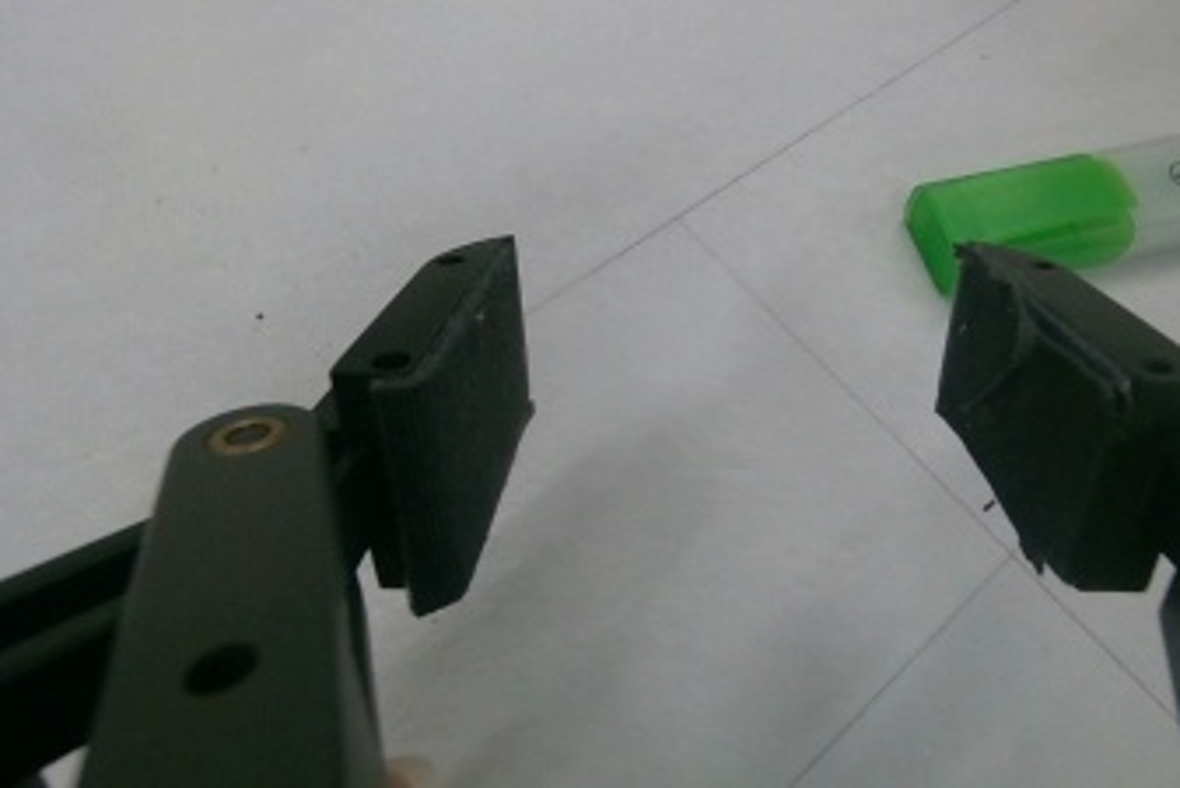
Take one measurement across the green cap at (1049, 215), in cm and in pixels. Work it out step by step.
Real size ≈ 4.4 cm
Endpoints: (914, 243), (1134, 199)
Size in the image = √((1134 - 914)² + (243 - 199)²) = 224 px
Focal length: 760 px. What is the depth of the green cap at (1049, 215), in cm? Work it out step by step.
Distance from the camera = focal length × real size / size in the image = 760 × 4.4 / 224 = 14.9 cm
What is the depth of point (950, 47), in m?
0.193
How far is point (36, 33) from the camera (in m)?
0.175
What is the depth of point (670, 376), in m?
0.146
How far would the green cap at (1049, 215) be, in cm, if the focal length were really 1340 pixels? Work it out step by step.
Distance from the camera = focal length × real size / size in the image = 1340 × 4.4 / 224 = 26.3 cm
